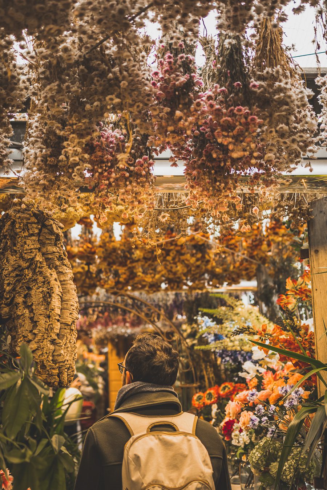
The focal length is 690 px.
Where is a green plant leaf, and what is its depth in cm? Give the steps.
Position in the image: (16, 409)
Edges: (9, 437), (23, 379)
Apparent span = sqrt((23 - 9)^2 + (437 - 379)^2) = 60 px
Physical span ≈ 15.7 cm
Depth = focal length * physical span / apparent span = 690 * 15.7 / 60 = 180.6 cm
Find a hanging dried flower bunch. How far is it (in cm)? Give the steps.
Position in the image: (225, 135)
Edges: (216, 217), (235, 35)
Apparent span = sqrt((235 - 216)^2 + (217 - 35)^2) = 183 px
Physical span ≈ 54.4 cm
Depth = focal length * physical span / apparent span = 690 * 54.4 / 183 = 205.1 cm
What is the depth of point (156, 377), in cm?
220.2
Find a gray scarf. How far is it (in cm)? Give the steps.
Position in the image: (140, 389)
Edges: (117, 394), (171, 386)
Apparent span = sqrt((171 - 117)^2 + (394 - 386)^2) = 55 px
Physical span ≈ 17.5 cm
Depth = focal length * physical span / apparent span = 690 * 17.5 / 55 = 219.5 cm
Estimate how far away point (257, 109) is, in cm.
194.8
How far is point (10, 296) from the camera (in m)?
2.21
